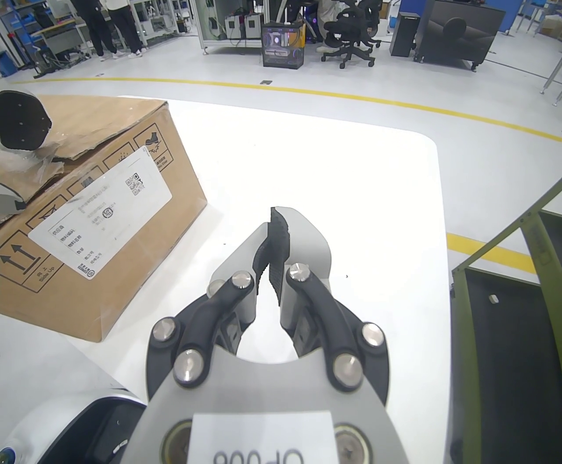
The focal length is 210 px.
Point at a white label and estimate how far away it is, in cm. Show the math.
Pixel: (101, 212)
Opposite edges: (57, 258), (159, 171)
Span in the image = √((159 - 57)² + (258 - 171)²) = 134 px
Real span ≈ 12.2 cm
Depth = focal length · real span / span in the image = 210 · 12.2 / 134 = 19.1 cm
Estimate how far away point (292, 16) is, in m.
2.436
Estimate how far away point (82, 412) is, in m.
0.413
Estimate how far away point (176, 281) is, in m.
0.271
